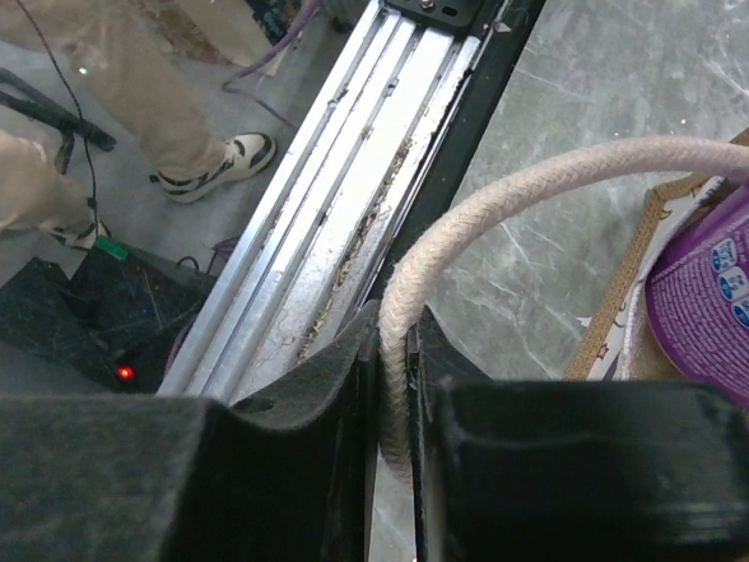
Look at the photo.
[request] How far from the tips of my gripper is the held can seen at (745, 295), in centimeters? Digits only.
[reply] 9.2
